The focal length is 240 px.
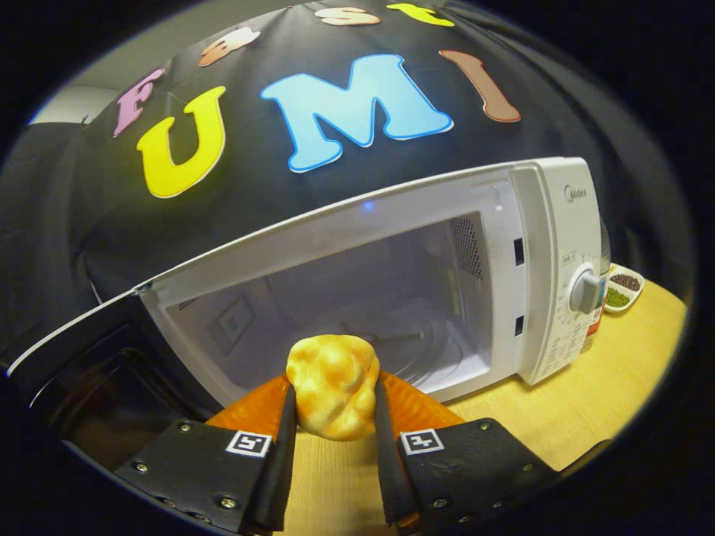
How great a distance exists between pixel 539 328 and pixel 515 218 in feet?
0.355

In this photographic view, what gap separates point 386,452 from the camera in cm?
5.7

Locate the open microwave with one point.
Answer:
[375,298]

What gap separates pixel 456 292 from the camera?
0.251 meters

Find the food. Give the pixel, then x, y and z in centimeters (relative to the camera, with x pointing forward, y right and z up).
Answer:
(332, 385), at (10.8, -1.1, -6.7)

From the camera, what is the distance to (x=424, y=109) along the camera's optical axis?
392mm

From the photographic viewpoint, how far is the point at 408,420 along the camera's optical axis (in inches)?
3.13

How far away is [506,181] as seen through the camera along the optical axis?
0.142 metres

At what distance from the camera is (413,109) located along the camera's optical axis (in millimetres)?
394

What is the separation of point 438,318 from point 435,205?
204 millimetres

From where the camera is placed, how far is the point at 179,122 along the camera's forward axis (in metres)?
0.396

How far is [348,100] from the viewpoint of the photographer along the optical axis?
15.44 inches

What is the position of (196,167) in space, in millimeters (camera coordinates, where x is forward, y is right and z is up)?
(433, -365, 276)

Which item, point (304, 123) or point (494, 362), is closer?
point (494, 362)

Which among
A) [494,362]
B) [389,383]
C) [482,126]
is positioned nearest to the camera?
[389,383]

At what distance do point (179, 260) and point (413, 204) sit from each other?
58.1 cm

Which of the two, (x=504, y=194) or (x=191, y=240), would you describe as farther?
(x=191, y=240)

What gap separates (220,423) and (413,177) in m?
0.491

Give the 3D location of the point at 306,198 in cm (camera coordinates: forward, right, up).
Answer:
(45.8, -9.8, 15.9)
